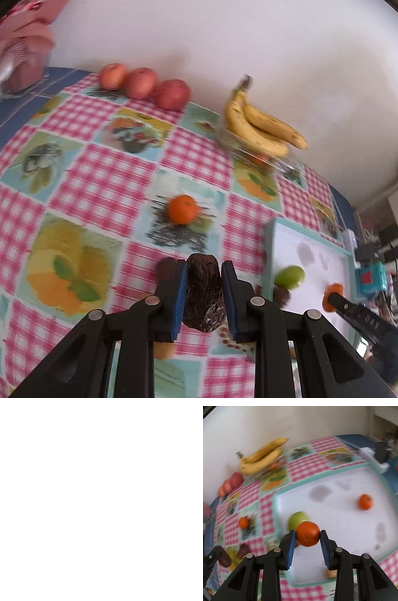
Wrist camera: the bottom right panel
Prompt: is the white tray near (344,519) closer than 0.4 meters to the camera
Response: yes

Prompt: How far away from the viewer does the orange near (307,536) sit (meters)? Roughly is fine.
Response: 0.11 meters

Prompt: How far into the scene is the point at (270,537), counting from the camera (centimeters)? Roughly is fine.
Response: 22 centimeters

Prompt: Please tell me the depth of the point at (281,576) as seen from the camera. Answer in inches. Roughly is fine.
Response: 7 inches

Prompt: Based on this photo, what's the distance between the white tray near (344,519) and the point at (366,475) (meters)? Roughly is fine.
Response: 0.15 meters

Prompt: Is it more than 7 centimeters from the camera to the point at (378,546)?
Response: yes

